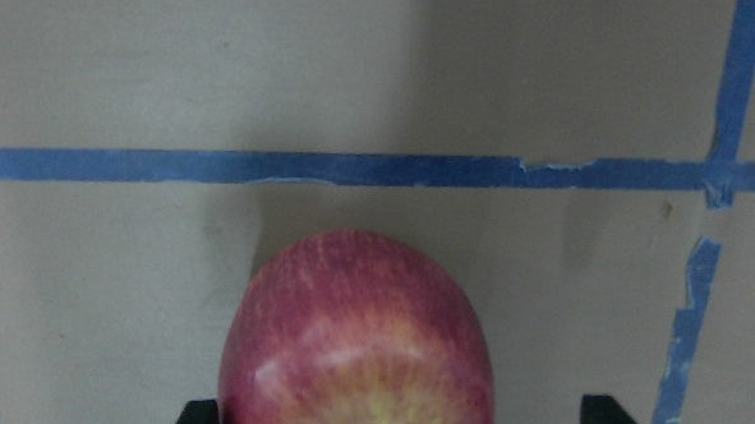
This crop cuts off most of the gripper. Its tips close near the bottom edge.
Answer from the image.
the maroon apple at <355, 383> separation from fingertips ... 35 mm
